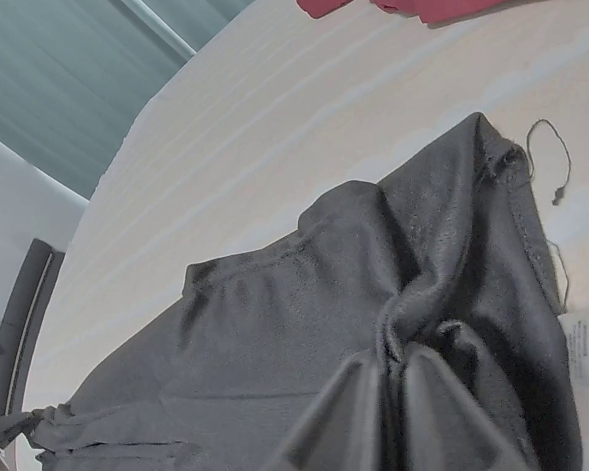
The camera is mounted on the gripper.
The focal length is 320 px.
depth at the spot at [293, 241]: 17.9cm
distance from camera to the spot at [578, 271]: 7.6cm
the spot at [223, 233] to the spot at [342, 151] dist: 11.3cm
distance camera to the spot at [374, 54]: 21.9cm
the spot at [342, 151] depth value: 19.1cm
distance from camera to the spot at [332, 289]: 14.5cm
